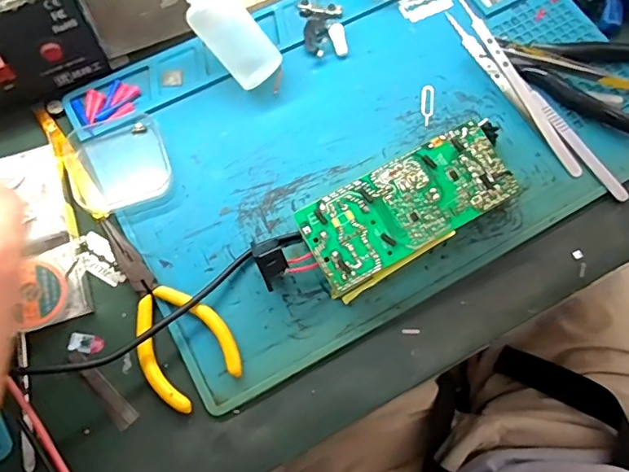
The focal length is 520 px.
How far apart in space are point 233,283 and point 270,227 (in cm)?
4.4

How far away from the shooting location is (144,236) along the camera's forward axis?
0.341m

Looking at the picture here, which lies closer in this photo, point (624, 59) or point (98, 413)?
point (98, 413)

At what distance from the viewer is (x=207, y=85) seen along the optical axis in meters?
0.377

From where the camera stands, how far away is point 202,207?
0.349 meters

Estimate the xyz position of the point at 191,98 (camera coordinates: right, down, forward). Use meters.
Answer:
(-0.088, -0.098, 0.374)

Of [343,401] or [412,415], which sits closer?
[343,401]

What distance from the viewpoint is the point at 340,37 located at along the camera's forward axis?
0.389 meters

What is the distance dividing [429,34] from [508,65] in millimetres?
67

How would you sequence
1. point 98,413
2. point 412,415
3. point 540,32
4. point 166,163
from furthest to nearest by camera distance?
point 412,415 > point 540,32 > point 166,163 > point 98,413

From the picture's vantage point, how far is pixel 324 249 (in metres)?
0.314

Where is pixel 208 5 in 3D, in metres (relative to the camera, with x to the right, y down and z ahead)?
(-0.069, -0.151, 0.341)

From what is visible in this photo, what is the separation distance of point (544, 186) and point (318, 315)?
0.582 ft

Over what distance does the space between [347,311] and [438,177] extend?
3.98 inches

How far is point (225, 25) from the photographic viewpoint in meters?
0.349

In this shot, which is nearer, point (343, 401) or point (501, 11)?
point (343, 401)

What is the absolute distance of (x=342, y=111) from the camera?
37.7 cm

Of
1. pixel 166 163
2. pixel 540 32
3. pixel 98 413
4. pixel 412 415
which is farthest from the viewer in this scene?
pixel 412 415

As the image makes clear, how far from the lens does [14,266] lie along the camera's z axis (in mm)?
228

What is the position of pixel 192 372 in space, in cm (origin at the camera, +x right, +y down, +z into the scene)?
(-7.3, 8.2, 31.3)

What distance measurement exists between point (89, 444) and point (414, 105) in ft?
1.001

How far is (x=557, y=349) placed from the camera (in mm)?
553

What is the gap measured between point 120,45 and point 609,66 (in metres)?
0.360
